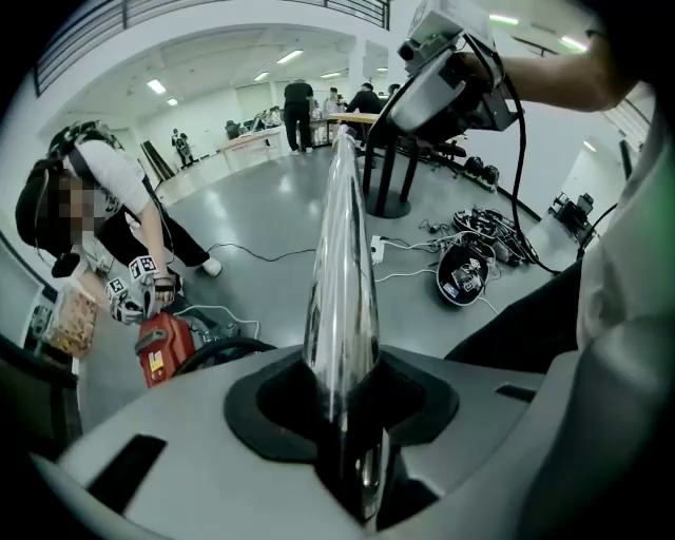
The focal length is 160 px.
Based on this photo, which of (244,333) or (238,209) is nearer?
(244,333)

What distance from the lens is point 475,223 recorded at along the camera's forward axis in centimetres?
117.7

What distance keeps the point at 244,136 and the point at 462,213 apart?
149.01 inches

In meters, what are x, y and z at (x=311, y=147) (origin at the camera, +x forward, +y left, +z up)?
(2.535, 0.487, 2.226)

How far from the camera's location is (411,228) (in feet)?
4.111

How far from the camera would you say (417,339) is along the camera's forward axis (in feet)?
2.392

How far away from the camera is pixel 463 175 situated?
2281mm

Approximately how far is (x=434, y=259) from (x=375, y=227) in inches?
20.05

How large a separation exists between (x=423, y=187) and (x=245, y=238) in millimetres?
2089

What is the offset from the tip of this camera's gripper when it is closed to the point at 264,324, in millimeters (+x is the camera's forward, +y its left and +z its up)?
(668, 399, -252)

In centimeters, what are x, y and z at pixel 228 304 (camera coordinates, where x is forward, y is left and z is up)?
(84.1, 66.0, -22.5)

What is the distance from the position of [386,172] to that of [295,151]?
2271mm

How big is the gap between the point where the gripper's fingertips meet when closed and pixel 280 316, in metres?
0.794

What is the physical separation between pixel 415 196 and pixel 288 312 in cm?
170.9

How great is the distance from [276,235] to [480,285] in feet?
4.778

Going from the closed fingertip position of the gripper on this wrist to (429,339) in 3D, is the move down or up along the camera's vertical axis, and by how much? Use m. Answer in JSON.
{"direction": "down", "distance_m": 0.323}

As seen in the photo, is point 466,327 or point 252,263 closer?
point 466,327

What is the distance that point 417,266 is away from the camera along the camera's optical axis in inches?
39.79

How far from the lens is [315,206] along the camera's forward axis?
1432mm

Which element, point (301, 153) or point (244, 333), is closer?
point (244, 333)

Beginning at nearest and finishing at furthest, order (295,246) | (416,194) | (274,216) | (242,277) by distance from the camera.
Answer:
1. (242,277)
2. (295,246)
3. (274,216)
4. (416,194)

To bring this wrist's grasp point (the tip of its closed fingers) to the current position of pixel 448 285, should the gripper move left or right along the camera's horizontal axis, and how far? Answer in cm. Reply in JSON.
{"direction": "right", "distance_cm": 66.9}

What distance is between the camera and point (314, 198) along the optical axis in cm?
151.4

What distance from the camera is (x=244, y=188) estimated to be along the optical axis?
1759mm

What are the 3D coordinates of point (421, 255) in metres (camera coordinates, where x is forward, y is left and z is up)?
(1.065, -0.596, 0.080)

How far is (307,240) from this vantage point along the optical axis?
1.150 meters

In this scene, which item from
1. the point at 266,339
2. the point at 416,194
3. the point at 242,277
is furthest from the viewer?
the point at 416,194
